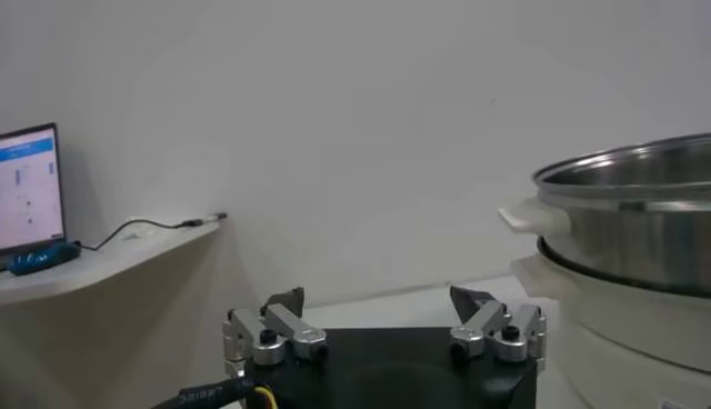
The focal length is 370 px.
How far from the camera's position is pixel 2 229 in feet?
2.419

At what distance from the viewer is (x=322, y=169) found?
69.8cm

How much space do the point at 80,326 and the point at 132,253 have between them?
17.75 inches

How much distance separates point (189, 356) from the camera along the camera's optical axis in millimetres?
798

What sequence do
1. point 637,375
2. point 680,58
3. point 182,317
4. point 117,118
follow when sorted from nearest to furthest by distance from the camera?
point 637,375 → point 680,58 → point 117,118 → point 182,317

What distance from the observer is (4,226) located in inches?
29.01

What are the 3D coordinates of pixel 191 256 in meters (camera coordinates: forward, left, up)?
(0.758, 0.349, -0.100)

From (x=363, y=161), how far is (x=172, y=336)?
566 millimetres

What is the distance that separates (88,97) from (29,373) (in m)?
0.666

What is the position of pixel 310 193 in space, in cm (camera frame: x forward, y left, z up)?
(70.8, 9.4, 2.7)

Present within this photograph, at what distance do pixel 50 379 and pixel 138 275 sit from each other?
0.365 m

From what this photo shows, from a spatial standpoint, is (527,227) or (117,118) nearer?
(527,227)

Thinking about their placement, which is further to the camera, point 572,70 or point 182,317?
point 182,317

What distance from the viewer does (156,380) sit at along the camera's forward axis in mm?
817

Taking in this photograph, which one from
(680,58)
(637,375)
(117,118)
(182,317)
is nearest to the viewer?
(637,375)

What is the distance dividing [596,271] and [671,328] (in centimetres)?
5.7

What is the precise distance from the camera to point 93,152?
0.745m

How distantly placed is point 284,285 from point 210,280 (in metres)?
0.161

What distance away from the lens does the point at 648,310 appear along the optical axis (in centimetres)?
25.3

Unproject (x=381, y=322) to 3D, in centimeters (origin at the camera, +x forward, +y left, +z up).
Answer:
(61.0, -3.8, -19.2)

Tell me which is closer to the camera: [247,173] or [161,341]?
[247,173]

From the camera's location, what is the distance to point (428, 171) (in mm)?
677

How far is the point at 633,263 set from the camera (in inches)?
10.00
